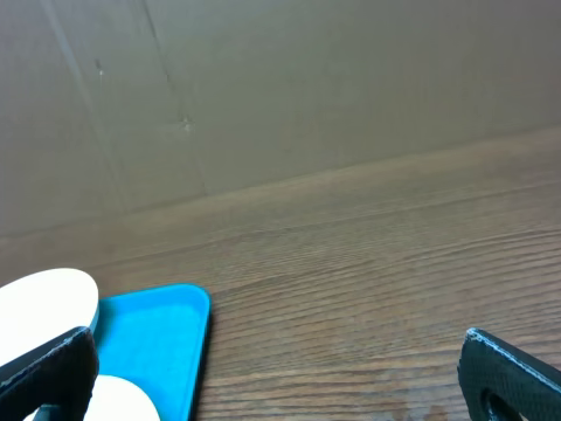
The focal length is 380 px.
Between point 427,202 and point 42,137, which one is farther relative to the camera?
point 42,137

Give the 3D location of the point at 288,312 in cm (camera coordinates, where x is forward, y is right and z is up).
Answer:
(35.1, 0.7, -9.5)

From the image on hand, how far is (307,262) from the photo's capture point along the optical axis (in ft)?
1.347

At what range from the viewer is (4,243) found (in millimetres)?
662

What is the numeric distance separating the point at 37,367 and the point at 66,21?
0.602m

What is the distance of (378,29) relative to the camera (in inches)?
20.39

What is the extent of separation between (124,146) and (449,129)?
0.512m

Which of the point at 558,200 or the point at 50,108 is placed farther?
the point at 50,108

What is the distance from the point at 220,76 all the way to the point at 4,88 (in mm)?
337

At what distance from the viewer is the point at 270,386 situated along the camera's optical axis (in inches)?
11.28

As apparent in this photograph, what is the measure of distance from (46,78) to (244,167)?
328 millimetres

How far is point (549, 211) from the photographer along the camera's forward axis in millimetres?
392

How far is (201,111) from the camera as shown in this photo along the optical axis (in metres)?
0.580

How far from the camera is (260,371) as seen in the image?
0.302 m

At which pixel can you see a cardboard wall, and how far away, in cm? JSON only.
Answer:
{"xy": [279, 94], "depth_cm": 56.4}

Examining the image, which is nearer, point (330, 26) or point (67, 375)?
point (67, 375)

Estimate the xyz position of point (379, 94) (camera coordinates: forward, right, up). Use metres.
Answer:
(0.558, 0.145, 0.171)

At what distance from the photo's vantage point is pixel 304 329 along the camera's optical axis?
0.329 meters
